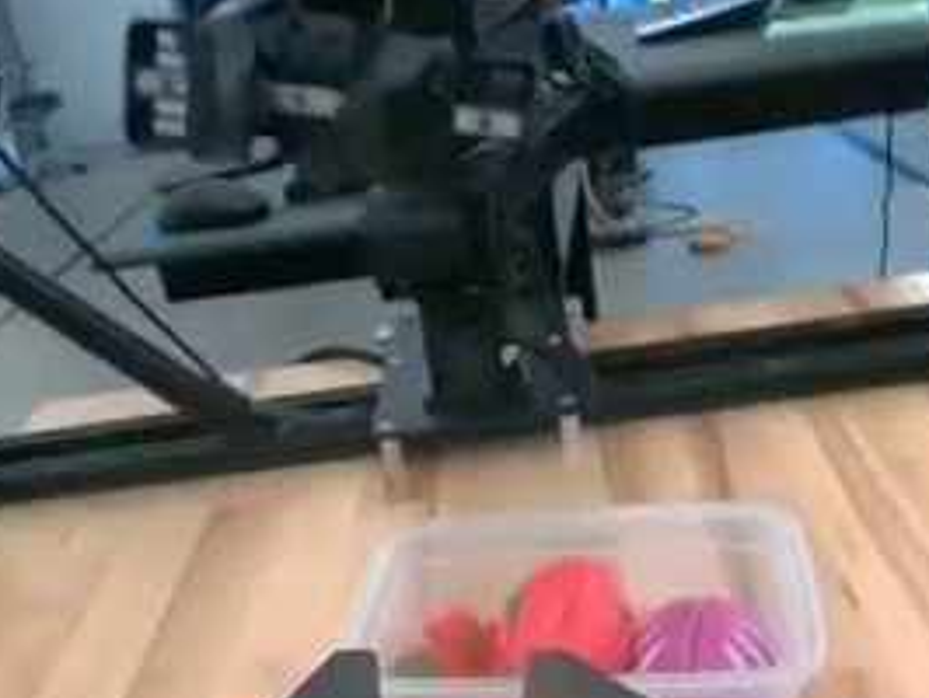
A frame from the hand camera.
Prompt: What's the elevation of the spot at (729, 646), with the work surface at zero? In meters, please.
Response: Its height is 0.040 metres.

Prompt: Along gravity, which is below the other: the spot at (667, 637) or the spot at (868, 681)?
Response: It's the spot at (868, 681).

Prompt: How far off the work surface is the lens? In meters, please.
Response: The camera is at 0.296 metres.

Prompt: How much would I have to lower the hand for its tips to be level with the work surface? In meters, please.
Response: I'd estimate 0.229 metres.

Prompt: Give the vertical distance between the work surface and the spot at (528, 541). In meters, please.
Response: Its height is 0.044 metres.

